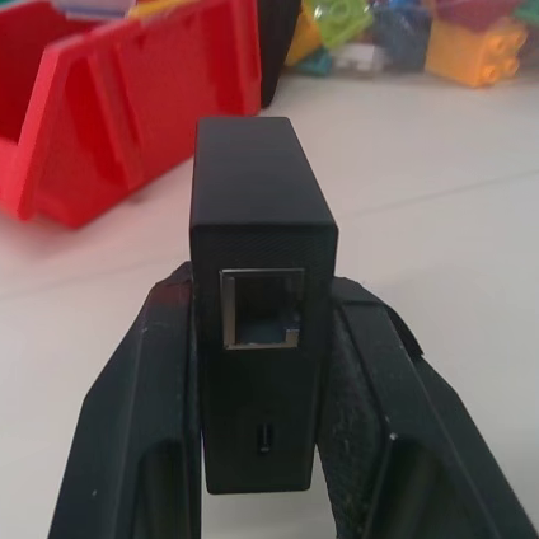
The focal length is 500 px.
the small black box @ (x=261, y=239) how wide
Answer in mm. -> 19 mm
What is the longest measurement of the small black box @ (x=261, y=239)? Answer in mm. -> 71 mm
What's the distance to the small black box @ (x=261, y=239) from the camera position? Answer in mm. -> 70 mm
